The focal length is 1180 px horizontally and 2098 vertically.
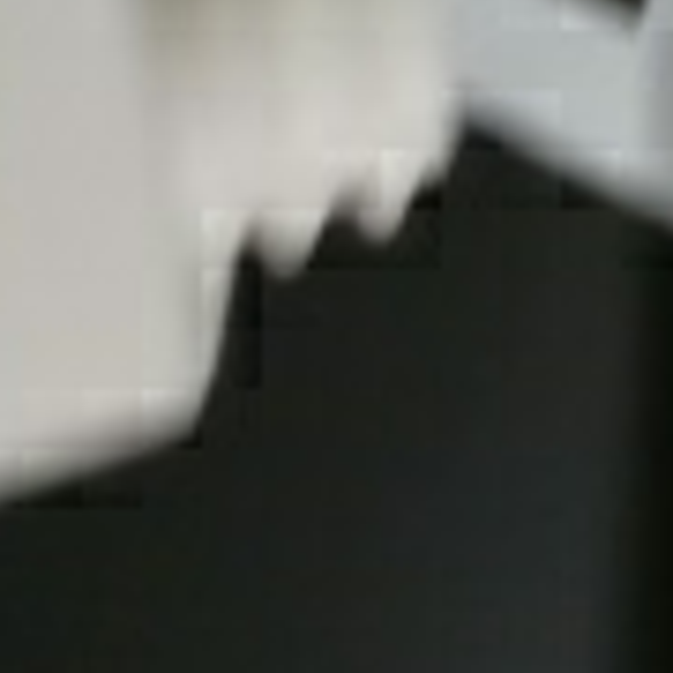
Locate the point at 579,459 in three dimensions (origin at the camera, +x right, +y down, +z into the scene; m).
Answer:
(0.029, 0.009, 0.141)

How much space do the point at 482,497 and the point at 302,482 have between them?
0.021 m

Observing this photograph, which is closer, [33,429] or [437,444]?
[33,429]

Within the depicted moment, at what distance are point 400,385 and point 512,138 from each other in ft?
0.070

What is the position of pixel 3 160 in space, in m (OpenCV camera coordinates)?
(-0.029, -0.009, 0.110)

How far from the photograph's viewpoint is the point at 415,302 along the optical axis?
0.138 m

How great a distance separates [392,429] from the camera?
0.464 feet

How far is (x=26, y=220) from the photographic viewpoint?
0.363ft

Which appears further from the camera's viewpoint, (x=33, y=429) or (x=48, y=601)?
(x=48, y=601)

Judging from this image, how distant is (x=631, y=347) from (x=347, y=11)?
48mm

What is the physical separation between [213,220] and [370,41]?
0.017 metres

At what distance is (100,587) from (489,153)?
5.4cm

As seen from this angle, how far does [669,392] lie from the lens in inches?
5.48

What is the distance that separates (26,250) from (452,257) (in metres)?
0.048

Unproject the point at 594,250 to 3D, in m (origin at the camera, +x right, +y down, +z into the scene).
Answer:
(0.030, -0.006, 0.137)

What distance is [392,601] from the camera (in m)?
0.145

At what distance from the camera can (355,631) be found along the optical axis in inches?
5.75

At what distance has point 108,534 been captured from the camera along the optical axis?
0.476 feet

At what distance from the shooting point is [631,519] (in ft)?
0.467

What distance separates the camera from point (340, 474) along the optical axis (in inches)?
5.62
